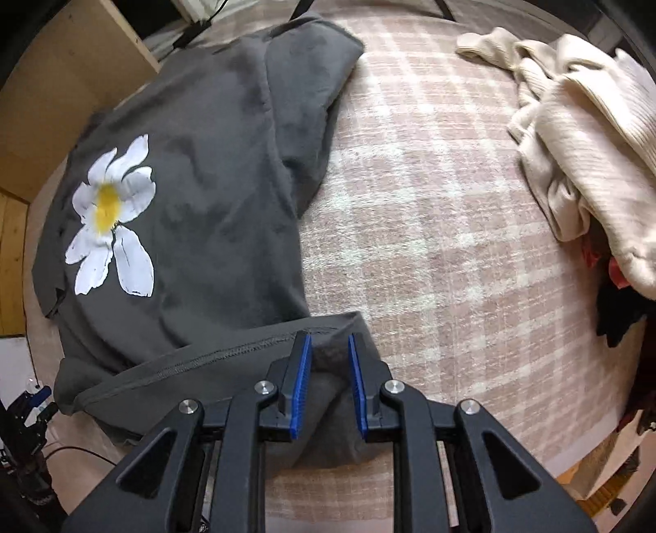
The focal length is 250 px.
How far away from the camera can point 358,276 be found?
167 mm

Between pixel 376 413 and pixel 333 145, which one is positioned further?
pixel 333 145

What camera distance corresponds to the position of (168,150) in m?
0.18

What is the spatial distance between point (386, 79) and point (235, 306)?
0.23m

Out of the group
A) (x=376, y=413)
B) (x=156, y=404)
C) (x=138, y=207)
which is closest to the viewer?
(x=376, y=413)

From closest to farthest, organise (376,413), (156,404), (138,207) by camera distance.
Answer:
(376,413), (156,404), (138,207)

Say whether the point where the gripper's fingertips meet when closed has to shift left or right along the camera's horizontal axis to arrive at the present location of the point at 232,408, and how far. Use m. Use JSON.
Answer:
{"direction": "left", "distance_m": 0.031}

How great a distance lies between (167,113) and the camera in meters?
0.18

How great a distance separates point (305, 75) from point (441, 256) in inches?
7.09

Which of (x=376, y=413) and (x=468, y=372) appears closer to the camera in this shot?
(x=376, y=413)

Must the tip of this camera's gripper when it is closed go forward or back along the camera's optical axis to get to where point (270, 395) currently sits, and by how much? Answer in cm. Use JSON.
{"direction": "back", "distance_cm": 5.5}

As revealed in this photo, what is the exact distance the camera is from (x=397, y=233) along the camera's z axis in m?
0.16

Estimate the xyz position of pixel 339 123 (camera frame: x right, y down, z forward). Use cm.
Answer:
(0.9, -11.8, 17.3)

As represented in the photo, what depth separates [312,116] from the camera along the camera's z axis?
0.536ft

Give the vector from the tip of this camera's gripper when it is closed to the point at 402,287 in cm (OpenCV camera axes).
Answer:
(4.9, -2.7, 3.4)

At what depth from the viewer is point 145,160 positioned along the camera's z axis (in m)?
0.18

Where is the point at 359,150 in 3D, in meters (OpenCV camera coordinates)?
(0.024, -0.091, 0.170)

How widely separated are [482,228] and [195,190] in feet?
0.72

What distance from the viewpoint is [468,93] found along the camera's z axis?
0.533ft

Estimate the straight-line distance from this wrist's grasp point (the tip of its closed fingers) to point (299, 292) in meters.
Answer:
0.05

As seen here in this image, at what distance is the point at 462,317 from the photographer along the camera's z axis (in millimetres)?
159

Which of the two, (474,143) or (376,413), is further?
(474,143)

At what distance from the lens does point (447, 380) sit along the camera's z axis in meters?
0.16

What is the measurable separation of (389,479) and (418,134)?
29.3 centimetres

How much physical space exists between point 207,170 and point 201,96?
0.303ft

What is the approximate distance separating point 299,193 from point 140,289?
159mm

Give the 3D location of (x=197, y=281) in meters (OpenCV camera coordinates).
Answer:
(-0.098, 0.006, 0.172)
